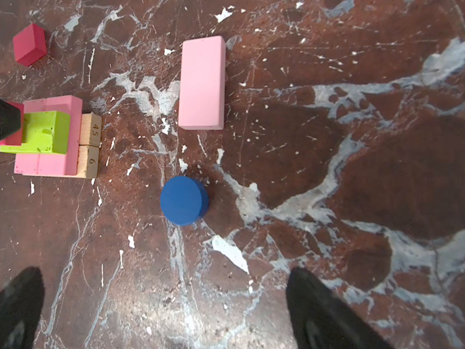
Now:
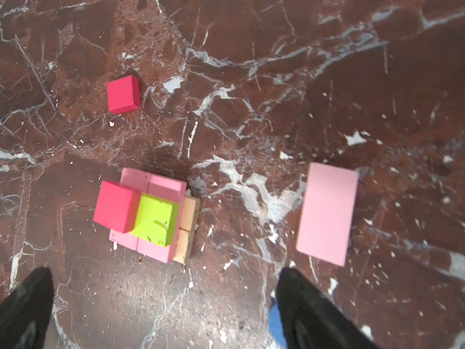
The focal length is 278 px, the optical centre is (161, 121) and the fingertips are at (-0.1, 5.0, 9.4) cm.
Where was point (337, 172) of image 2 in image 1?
[204, 41]
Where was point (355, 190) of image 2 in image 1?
[219, 52]
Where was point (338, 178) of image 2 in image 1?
[205, 45]
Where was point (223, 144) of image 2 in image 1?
[117, 60]
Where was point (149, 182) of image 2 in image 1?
[44, 105]
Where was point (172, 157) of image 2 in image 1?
[76, 88]
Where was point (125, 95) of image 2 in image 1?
[28, 42]
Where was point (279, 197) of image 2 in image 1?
[167, 90]
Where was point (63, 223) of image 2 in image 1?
out of view
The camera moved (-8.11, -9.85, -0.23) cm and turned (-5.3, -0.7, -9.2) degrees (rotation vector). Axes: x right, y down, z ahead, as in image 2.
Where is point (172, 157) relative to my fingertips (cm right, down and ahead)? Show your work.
In image 1: (76, 88)
Lens distortion: small
With the camera's turn undone = (76, 88) rotated by (5.3, 0.7, 9.2) degrees = (87, 49)
Parallax in y = 49 - 157 = -108 px
Pixels from centre = 49 - 121 = -72 px
Depth = (focal length × move down - pixels from centre × move ahead) / parallax = (278 × (-9.85) - (-72) × (-0.23)) / (-108) = (-2738.3 - 16.56) / (-108) = -2754.86 / (-108) = 25.5 cm
Right of the camera ≈ 1.0 cm
Down from the camera ≈ 3.1 cm
From the fingertips = (right, down, depth) - fingertips = (1.0, 3.1, 25.5) - (-0.1, 5.0, 9.4) = (1.1, -1.9, 16.1) cm
Between the fingers? no
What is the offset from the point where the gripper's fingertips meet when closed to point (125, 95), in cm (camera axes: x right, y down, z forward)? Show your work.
In image 1: (28, 42)
Lens distortion: small
With the camera's turn undone = (28, 42) rotated by (5.3, 0.7, 9.2) degrees = (44, -7)
Parallax in y = -7 - 95 = -102 px
Pixels from centre = -7 - 121 = -128 px
Depth = (focal length × move down - pixels from centre × move ahead) / parallax = (278 × (-9.85) - (-128) × (-0.23)) / (-102) = (-2738.3 - 29.44) / (-102) = -2767.74 / (-102) = 27.1 cm
Right of the camera ≈ -3.6 cm
Down from the camera ≈ -2.4 cm
From the fingertips = (right, down, depth) - fingertips = (-3.6, -2.4, 27.1) - (-0.1, 5.0, 9.4) = (-3.5, -7.4, 17.7) cm
Between the fingers? no
